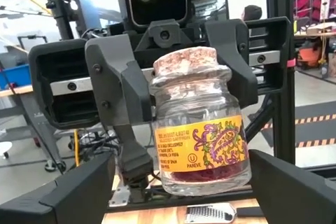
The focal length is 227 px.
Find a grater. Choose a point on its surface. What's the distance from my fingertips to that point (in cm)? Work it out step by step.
Where the fingertips would meet: at (182, 163), depth ≈ 11.0 cm
Grater: at (210, 215), depth ≈ 52.5 cm
Ahead = object depth − fingertip depth = 52.5 − 11.0 = 41.5 cm
Right of the fingertips ≈ 10.4 cm
Down from the fingertips ≈ 19.3 cm
Straight-line distance = √(ahead² + right² + down²) = √(41.5² + 10.4² + 19.3²) = 46.9 cm
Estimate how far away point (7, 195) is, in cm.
236.5
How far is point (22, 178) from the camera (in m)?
2.69
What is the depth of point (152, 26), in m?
0.16
